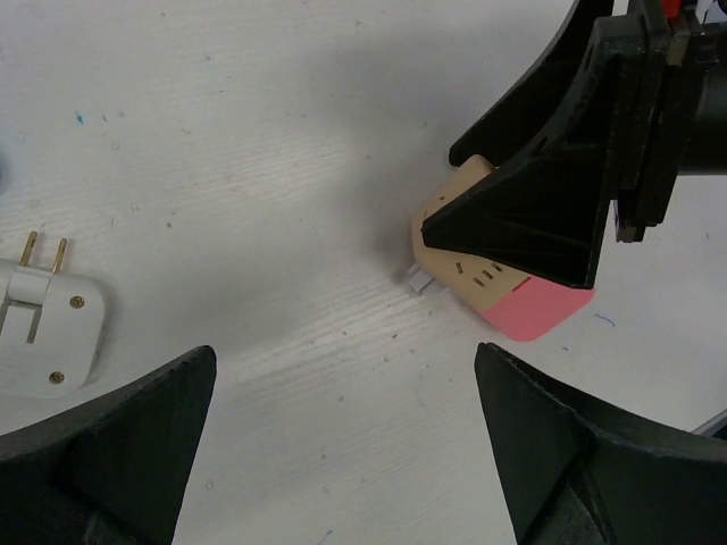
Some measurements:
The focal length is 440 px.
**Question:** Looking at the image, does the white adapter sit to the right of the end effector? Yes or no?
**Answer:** no

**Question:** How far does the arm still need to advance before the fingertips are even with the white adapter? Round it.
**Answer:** about 0.04 m

